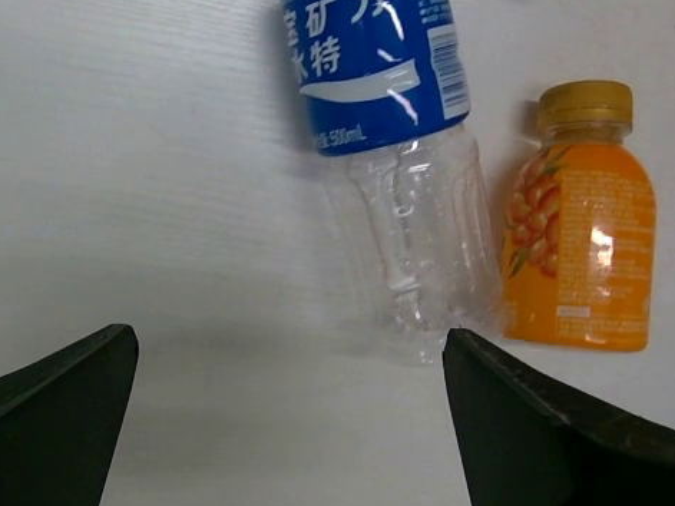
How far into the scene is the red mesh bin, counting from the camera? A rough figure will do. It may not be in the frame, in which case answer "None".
None
Point to a blue-labelled bottle, then give the depth in centimeters. It may not be in the frame, in which case answer "None".
383,142, 21 centimeters
